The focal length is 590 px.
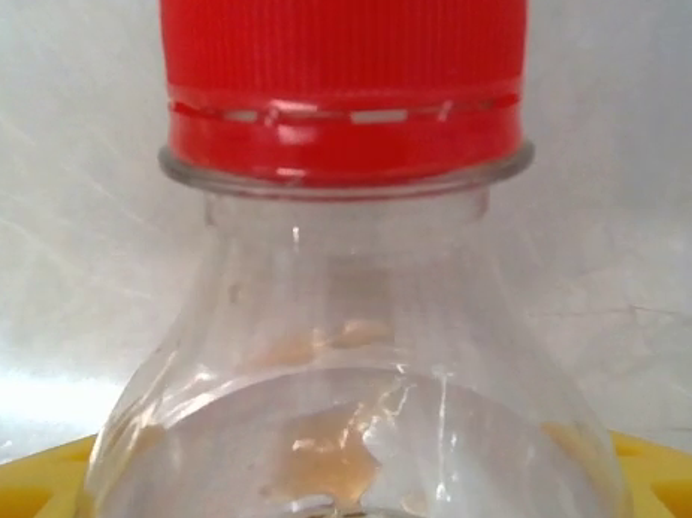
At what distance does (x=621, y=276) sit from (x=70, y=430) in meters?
0.136

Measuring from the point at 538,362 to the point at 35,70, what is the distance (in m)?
0.130

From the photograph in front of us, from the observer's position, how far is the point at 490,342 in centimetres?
13.6

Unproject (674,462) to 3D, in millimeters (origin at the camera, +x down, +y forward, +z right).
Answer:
(26, 75, 42)

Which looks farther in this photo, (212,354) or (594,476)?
(212,354)

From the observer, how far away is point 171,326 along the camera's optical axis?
0.438 ft

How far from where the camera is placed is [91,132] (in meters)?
0.120

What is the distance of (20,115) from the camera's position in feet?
0.386

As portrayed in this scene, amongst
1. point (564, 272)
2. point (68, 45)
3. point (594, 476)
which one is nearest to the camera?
point (594, 476)

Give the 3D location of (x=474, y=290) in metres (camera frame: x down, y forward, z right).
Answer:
(0.007, 0.138, 0.030)

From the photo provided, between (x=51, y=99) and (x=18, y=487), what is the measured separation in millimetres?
79

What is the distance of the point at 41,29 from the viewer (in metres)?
0.113

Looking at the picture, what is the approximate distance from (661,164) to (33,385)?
0.153 metres

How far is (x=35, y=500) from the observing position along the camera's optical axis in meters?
0.070

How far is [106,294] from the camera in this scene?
13.0 cm

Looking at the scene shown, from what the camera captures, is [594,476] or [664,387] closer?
[594,476]

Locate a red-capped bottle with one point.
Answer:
[344,247]

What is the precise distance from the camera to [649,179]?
0.136 meters
